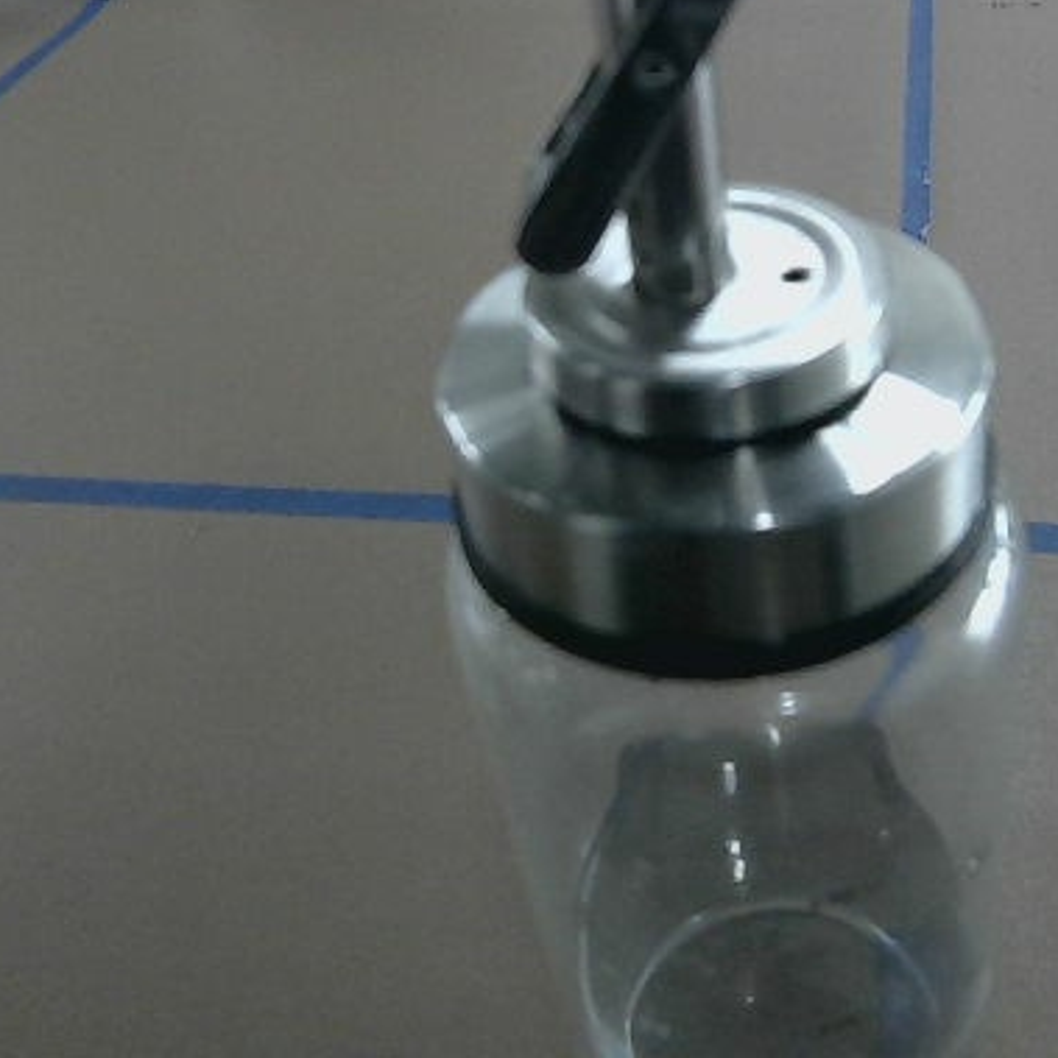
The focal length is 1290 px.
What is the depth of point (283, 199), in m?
0.474
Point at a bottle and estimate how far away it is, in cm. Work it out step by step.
Pixel: (735, 562)
Edge pixels: (450, 435), (989, 435)
Size in the image = 989 − 450 = 539 px
True size ≈ 4.7 cm
Depth = focal length × true size ÷ size in the image = 1290 × 4.7 ÷ 539 = 11.2 cm
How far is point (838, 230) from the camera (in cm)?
11.8
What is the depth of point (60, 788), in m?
0.280
